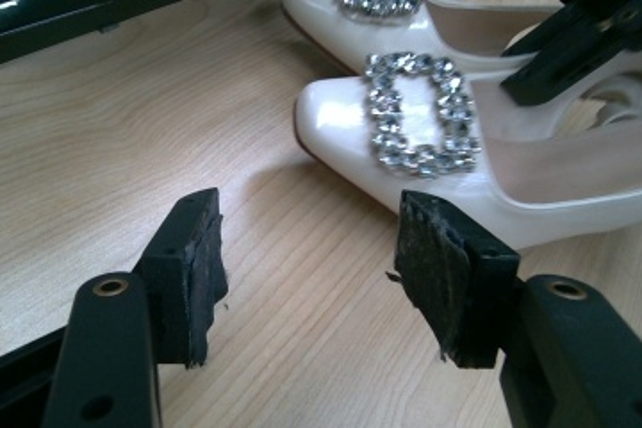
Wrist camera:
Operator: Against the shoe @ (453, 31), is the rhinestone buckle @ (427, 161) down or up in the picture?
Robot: down
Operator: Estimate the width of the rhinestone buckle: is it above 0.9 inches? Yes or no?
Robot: yes
